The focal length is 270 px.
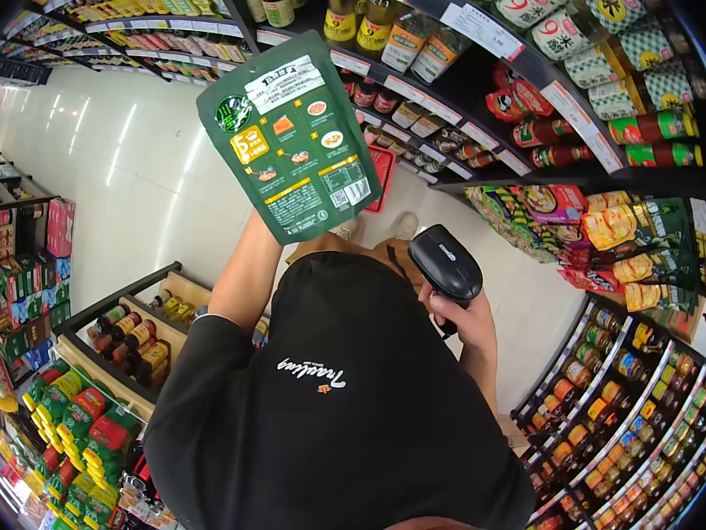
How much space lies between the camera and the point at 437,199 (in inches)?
52.10

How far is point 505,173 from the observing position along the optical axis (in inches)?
26.67

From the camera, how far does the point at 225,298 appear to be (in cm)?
36.7

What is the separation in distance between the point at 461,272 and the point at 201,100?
396mm

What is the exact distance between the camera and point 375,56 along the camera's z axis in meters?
0.456

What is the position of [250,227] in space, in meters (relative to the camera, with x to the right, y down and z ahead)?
(-0.151, -0.056, 0.380)

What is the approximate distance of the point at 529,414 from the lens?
1.472m

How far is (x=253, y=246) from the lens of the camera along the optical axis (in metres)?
0.378

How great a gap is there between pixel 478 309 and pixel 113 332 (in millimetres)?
1023

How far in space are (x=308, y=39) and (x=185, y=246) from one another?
163.8 cm

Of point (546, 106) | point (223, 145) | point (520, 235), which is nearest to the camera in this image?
point (223, 145)

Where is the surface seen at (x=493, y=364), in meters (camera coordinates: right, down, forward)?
(0.209, 0.146, 0.347)

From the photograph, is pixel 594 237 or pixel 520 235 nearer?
pixel 594 237

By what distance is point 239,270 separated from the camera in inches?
14.68

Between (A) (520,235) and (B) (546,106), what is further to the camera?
(A) (520,235)

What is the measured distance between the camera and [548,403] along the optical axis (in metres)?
1.390

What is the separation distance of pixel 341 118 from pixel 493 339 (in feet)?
1.168

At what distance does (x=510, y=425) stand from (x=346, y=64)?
4.416ft

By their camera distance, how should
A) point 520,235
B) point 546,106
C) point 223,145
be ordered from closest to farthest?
point 223,145
point 546,106
point 520,235

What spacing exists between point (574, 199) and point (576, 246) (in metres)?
0.310

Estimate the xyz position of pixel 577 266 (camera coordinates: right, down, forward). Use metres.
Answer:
(0.723, 0.002, 0.657)

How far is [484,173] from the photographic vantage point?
0.785 metres
